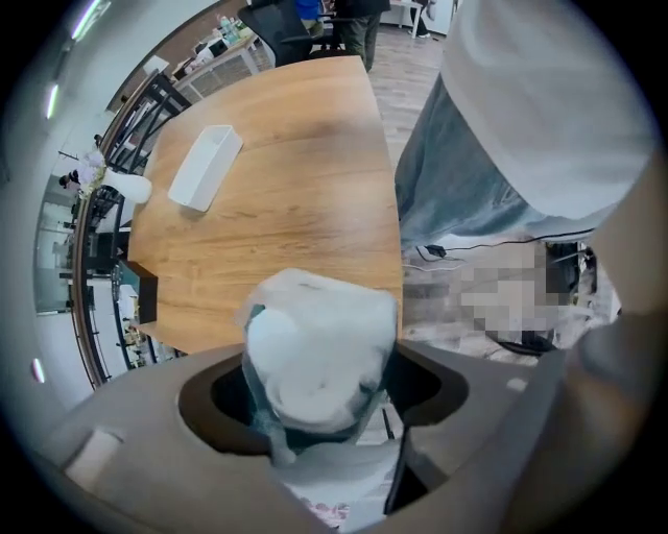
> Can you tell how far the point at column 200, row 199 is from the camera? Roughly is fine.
0.29 metres
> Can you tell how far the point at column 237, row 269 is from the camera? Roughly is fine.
0.31 metres
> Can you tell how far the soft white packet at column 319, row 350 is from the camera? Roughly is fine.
0.06 metres
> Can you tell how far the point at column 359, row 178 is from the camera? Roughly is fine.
0.29 metres
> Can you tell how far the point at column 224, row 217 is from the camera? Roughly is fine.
0.32 metres
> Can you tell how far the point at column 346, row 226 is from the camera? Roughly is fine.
0.29 metres
